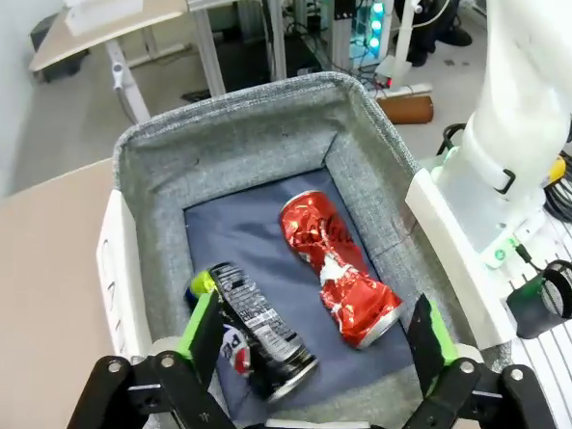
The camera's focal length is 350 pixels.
Q: Which one's nearer, the dark can located at <263, 330> or the basket located at <234, 144>?
a) the basket
b) the dark can
A: b
Q: For pixel <247, 53> and the red can located at <339, 282>, whose distance to the camera is larger?
a) pixel <247, 53>
b) the red can located at <339, 282>
A: a
Q: Find the distance between pixel <428, 280> and the camera.
a) 5.2 inches
b) 44.3 inches
c) 21.7 inches
d) 10.6 inches
A: d
Q: camera to pixel <39, 267> distance pls
a) 23.8 inches
b) 12.9 inches
A: b
Q: From this vantage point, how far off is pixel <328, 242>?
a) 16.3 inches
b) 10.8 inches
c) 24.6 inches
A: b
